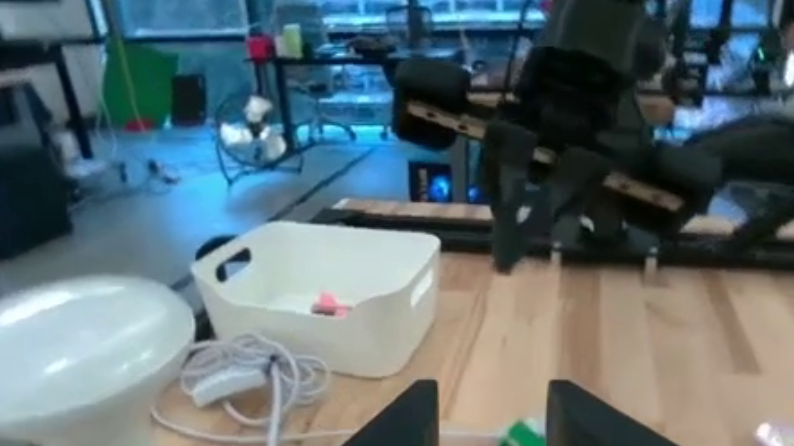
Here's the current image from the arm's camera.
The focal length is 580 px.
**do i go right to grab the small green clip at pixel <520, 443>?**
Yes.

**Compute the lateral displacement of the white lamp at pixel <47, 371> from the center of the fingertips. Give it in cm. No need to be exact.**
15 cm left.

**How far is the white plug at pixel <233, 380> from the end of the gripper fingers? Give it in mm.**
About 374 mm.

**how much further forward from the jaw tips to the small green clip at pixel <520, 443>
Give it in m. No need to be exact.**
About 0.23 m.

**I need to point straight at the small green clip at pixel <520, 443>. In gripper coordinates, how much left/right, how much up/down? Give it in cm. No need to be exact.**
4 cm right and 16 cm down.

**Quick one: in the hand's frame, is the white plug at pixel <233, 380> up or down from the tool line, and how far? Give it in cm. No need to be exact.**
15 cm down.

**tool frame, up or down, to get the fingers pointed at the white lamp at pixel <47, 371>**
Down.

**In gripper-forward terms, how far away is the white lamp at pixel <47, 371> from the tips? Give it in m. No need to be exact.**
About 0.08 m.

